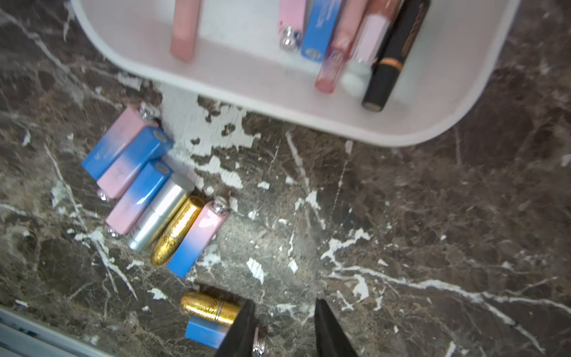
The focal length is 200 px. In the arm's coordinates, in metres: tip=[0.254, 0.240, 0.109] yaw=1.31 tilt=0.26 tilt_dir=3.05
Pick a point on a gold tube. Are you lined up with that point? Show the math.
Gold tube: at (175, 232)
Spot straight below the gripper: (289, 212)
Error right in the image ≈ -0.104 m
Error up in the image ≈ -0.013 m
Image right, in the arm's axes = (cos(yaw), sin(yaw)) = (cos(1.31), sin(1.31)) = (0.258, 0.966)
Image up, in the arm's axes = (-sin(yaw), cos(yaw)) = (-0.966, 0.258)
Move = error right * image right + error up * image up = -0.104 * (0.258, 0.966) + (-0.013) * (-0.966, 0.258) = (-0.014, -0.104) m
Target = tip + move = (0.254, 0.240) + (-0.014, -0.104) = (0.240, 0.136) m
Length of the move = sqrt((-0.014)^2 + (-0.104)^2) = 0.105 m
Lined up (within 0.02 m)? 0.105 >= 0.02, so no
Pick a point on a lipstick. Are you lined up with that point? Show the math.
Lipstick: at (387, 70)
Spot straight below the gripper: (289, 212)
Error right in the image ≈ 0.075 m
Error up in the image ≈ 0.115 m
Image right, in the arm's axes = (cos(yaw), sin(yaw)) = (cos(1.31), sin(1.31)) = (0.258, 0.966)
Image up, in the arm's axes = (-sin(yaw), cos(yaw)) = (-0.966, 0.258)
Move = error right * image right + error up * image up = 0.075 * (0.258, 0.966) + 0.115 * (-0.966, 0.258) = (-0.092, 0.102) m
Target = tip + move = (0.254, 0.240) + (-0.092, 0.102) = (0.162, 0.342) m
Length of the move = sqrt((-0.092)^2 + 0.102^2) = 0.137 m
Lined up (within 0.02 m)? 0.137 >= 0.02, so no
